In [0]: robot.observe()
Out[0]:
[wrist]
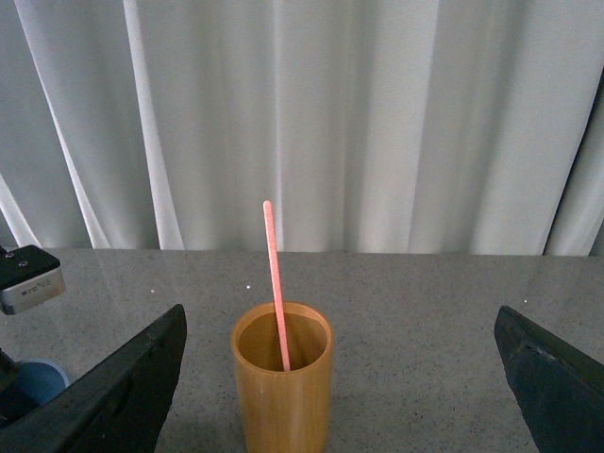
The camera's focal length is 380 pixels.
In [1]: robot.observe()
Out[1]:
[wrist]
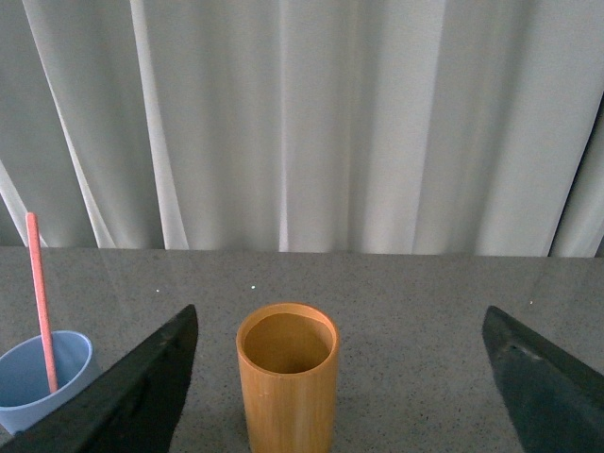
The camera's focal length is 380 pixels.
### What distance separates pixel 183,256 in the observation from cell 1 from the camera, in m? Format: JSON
{"estimate_m": 0.653}

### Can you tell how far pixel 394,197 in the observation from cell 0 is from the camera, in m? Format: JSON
{"estimate_m": 0.595}

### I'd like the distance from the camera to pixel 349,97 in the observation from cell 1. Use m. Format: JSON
{"estimate_m": 0.536}

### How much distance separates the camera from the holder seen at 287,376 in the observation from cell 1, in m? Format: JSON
{"estimate_m": 0.271}

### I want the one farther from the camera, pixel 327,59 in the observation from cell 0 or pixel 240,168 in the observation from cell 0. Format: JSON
{"estimate": "pixel 240,168 in the observation from cell 0"}

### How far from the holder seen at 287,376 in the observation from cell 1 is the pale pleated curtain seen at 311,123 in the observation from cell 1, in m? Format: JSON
{"estimate_m": 0.371}

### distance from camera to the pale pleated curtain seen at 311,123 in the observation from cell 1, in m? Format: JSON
{"estimate_m": 0.536}

